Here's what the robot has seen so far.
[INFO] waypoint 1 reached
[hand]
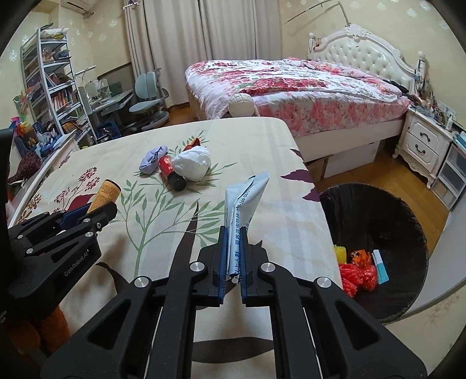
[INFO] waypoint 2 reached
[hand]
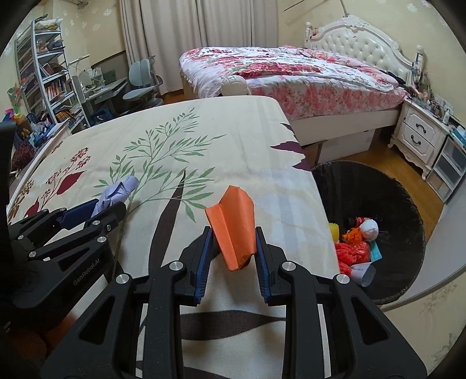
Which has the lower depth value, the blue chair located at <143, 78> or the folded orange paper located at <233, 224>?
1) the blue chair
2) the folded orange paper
2
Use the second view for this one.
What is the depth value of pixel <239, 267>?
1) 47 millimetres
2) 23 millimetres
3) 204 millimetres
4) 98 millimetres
4
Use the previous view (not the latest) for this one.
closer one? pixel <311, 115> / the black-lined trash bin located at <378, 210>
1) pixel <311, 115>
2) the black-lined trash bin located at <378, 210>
2
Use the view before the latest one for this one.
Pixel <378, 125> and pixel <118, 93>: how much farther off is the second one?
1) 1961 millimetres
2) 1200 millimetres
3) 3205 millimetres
2
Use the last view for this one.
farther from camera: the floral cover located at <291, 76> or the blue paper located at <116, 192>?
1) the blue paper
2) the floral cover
2
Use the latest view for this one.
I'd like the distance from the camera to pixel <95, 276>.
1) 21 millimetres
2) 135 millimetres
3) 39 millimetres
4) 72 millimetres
4
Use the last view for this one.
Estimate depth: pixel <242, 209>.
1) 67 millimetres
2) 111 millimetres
2
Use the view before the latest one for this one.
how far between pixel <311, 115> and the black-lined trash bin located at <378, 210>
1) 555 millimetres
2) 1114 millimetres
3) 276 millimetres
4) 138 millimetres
1
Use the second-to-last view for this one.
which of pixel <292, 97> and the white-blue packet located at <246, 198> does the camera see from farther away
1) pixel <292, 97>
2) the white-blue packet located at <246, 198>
1
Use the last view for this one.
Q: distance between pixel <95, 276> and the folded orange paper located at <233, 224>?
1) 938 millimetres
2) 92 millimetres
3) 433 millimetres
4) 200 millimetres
2
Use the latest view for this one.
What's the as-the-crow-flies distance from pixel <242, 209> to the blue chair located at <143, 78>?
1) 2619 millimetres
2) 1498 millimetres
1
